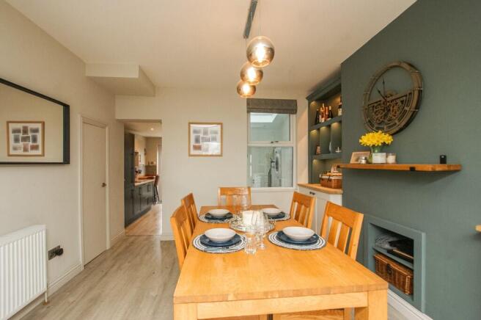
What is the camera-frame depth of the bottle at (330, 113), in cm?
324.6
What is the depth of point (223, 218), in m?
1.913
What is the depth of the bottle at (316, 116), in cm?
348.6
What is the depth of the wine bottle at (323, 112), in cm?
328.6
